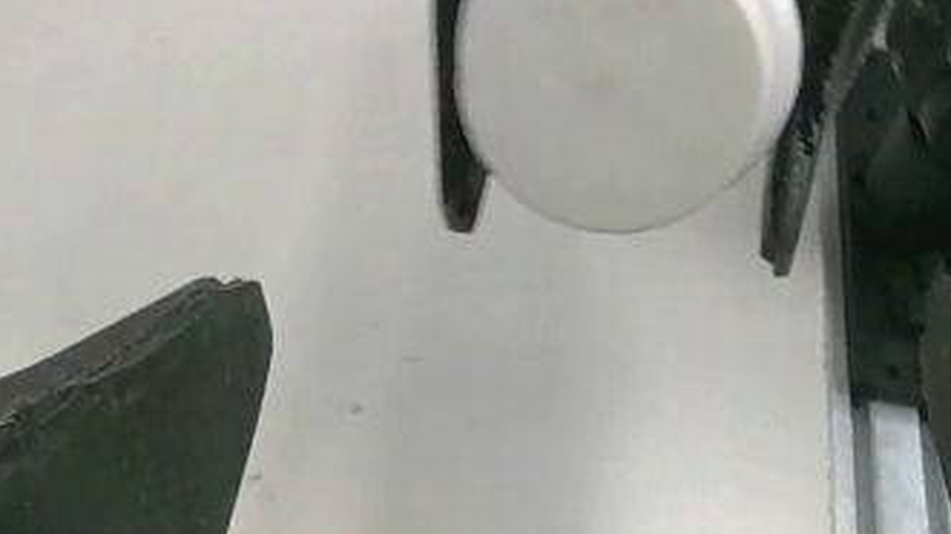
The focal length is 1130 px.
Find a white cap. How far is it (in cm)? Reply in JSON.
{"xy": [627, 15], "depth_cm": 13.7}
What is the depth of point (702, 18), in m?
0.14
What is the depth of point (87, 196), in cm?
45.0
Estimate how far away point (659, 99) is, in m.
0.14
